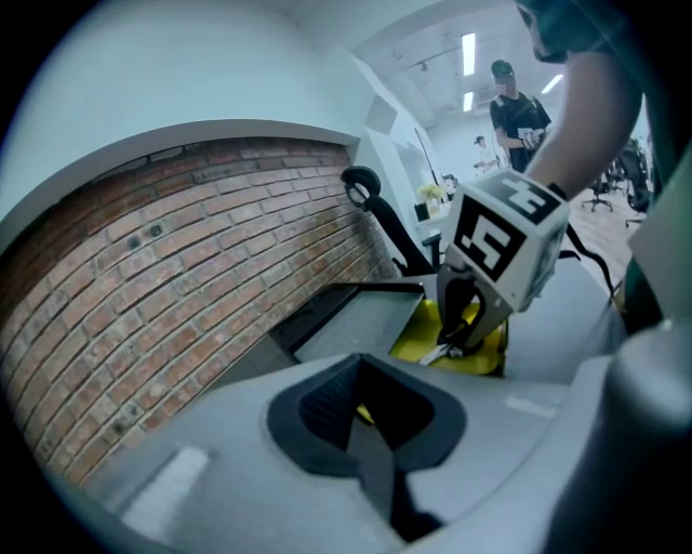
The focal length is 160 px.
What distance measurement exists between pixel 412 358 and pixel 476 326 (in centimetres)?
10.3

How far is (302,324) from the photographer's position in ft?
0.987

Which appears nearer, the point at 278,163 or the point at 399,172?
the point at 278,163

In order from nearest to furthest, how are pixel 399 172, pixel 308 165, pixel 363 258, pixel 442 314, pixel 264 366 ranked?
1. pixel 442 314
2. pixel 264 366
3. pixel 308 165
4. pixel 363 258
5. pixel 399 172

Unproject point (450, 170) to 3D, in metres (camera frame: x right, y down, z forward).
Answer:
(2.554, -2.719, 3.467)

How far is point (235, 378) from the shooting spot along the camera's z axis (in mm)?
329

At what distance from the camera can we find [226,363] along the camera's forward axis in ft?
1.243

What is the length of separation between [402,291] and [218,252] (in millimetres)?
515

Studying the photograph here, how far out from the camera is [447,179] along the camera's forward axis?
3114mm

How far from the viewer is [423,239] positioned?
1121 millimetres

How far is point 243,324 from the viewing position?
1.447 feet

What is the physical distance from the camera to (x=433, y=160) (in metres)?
1.871

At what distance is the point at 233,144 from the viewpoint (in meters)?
0.423

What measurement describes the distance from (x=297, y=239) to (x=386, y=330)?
53.3 centimetres

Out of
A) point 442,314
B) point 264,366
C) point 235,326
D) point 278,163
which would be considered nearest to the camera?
point 442,314

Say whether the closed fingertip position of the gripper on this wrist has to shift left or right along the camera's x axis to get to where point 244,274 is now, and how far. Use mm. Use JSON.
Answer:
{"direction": "left", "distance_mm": 351}

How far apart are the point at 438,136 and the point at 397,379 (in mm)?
5429

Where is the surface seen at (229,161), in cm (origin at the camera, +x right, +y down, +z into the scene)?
(-43.1, -39.4, 42.3)

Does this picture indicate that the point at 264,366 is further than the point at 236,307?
No

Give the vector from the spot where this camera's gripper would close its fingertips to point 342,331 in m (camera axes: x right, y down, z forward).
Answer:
(-0.025, 0.040, 0.144)

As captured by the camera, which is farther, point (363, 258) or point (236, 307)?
point (363, 258)

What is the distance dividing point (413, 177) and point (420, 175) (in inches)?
14.75

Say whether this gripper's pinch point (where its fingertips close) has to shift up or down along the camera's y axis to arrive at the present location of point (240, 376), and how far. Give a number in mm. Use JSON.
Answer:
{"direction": "down", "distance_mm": 212}

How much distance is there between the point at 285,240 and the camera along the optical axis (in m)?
0.585

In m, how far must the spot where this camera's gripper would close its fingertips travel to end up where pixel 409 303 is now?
0.162

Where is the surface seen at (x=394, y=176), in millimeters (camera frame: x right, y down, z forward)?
(271, -639, 960)

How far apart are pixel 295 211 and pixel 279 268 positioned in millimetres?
252
